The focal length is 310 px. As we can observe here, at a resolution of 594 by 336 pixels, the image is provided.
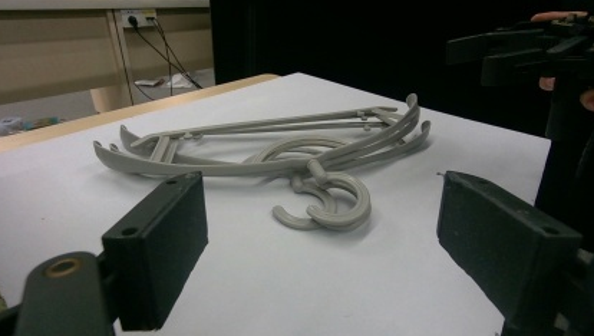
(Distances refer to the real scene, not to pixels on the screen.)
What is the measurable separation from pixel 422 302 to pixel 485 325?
4.2 centimetres

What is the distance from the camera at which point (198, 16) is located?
1.64 metres

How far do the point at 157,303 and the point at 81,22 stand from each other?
168.8 centimetres

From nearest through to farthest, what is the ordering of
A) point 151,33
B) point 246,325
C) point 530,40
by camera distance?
point 246,325, point 530,40, point 151,33

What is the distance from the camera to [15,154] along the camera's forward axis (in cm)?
35.6

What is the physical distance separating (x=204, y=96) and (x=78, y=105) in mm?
1903

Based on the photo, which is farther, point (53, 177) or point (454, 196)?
point (53, 177)

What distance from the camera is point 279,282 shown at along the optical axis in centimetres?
23.1

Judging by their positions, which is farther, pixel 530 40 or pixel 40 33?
pixel 40 33

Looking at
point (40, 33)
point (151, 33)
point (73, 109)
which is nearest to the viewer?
point (40, 33)

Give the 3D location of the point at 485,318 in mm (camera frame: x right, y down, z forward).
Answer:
(133, 106, 217)

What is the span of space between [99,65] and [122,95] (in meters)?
0.18

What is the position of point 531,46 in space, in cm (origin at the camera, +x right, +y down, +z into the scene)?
(22.1, -11.4, 28.8)

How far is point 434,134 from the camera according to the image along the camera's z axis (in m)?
0.47

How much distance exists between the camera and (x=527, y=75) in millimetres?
243

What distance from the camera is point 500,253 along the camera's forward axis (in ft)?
0.25

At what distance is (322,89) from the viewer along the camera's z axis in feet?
2.02

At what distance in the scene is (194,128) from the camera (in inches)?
15.89

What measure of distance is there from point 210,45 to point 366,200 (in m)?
1.72

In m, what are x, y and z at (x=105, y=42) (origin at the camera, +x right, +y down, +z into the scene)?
(-0.887, -0.583, 1.423)

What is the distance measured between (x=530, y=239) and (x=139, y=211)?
8.8 centimetres

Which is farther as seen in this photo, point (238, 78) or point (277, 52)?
point (238, 78)

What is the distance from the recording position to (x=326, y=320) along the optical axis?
20.7cm
